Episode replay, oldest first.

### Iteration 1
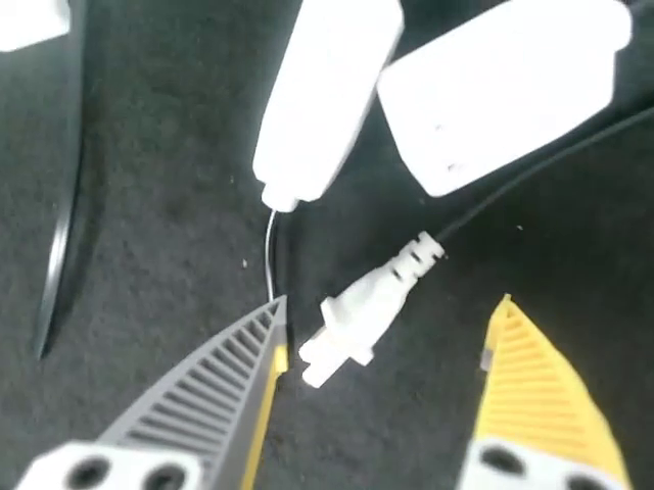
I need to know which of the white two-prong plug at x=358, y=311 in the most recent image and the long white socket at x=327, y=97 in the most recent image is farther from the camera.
white two-prong plug
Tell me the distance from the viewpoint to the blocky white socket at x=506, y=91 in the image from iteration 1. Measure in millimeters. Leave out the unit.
104

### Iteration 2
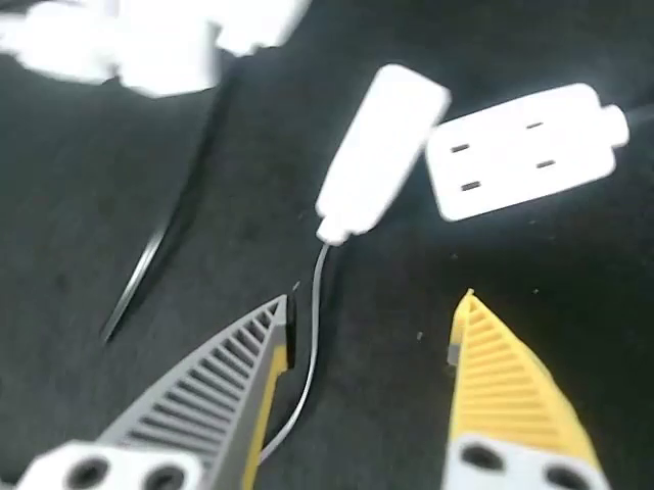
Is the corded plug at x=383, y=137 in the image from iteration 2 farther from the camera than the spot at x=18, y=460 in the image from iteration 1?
nope

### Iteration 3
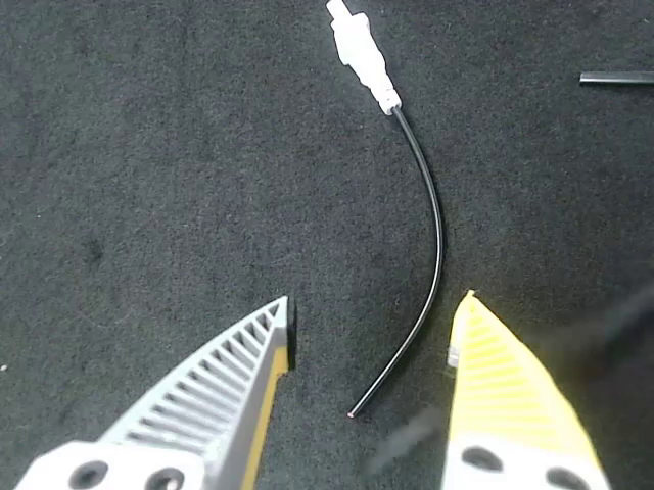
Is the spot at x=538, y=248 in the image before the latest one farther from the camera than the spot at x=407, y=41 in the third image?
nope
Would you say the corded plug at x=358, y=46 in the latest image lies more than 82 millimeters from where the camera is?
yep

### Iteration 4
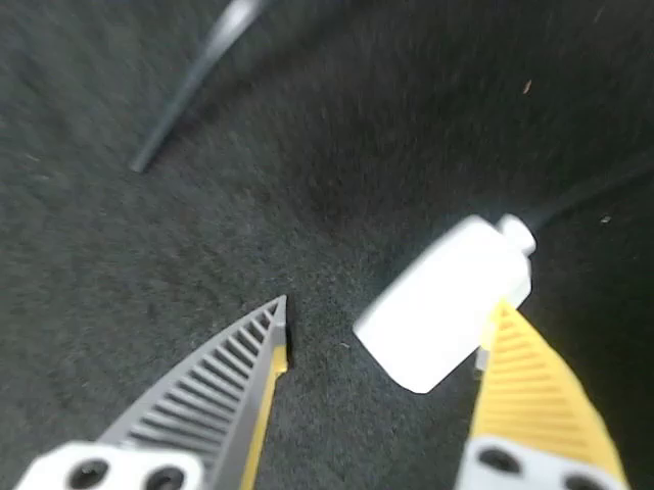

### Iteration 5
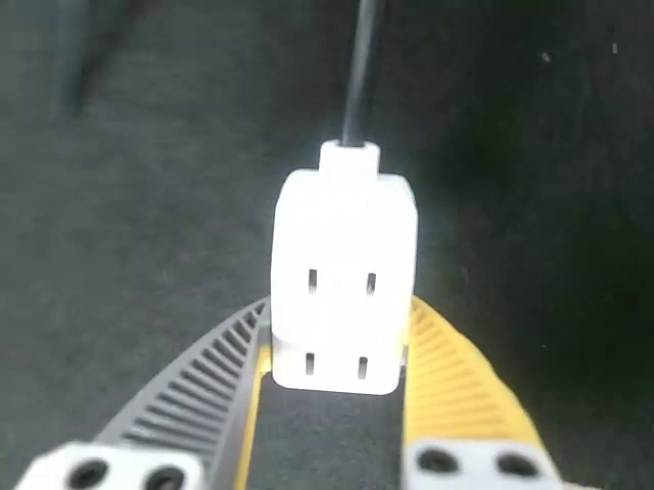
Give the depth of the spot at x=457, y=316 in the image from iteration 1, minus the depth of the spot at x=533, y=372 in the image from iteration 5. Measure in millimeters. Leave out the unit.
-28
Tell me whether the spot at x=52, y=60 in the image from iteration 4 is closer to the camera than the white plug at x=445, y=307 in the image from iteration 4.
nope
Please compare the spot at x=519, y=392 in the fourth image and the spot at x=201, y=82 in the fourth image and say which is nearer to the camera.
spot at x=519, y=392 in the fourth image
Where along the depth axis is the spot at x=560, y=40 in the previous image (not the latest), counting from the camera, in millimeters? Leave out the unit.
133
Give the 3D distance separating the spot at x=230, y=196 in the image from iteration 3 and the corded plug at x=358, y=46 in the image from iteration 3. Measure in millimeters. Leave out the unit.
81
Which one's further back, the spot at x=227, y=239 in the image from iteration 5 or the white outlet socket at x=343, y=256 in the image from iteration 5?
spot at x=227, y=239 in the image from iteration 5
